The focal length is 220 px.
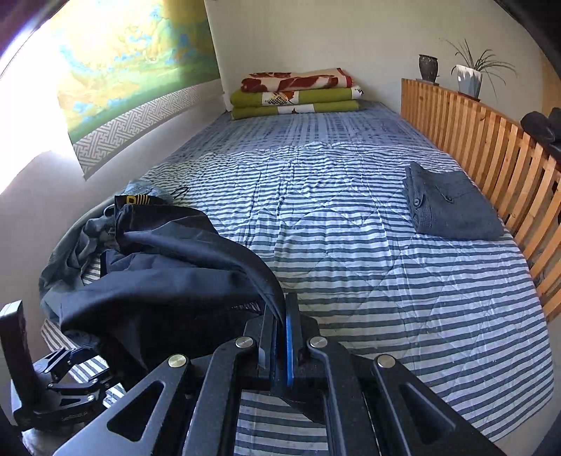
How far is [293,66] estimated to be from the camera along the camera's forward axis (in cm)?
140.8

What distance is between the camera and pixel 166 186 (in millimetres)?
722

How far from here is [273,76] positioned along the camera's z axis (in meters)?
1.277

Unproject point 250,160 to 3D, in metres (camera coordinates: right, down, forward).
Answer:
(-0.093, -0.297, 0.731)

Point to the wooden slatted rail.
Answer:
(491, 140)

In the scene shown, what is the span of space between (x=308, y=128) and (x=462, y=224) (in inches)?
35.31

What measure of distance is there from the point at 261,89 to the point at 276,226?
1322 millimetres

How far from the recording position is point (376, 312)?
10.97 inches

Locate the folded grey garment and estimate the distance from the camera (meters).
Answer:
[452,207], 0.331 meters

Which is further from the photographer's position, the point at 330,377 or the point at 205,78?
the point at 205,78

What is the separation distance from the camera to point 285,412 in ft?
0.692

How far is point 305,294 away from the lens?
0.325m

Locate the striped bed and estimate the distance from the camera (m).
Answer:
[368,246], 0.371 m

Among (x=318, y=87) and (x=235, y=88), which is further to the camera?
(x=235, y=88)

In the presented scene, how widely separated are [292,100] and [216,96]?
0.779 metres

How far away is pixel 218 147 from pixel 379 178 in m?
0.789

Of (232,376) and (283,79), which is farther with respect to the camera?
(283,79)

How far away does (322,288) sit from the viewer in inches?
12.81

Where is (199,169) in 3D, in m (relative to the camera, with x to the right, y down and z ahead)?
(-0.299, -0.290, 0.775)

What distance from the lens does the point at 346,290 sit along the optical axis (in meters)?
0.315
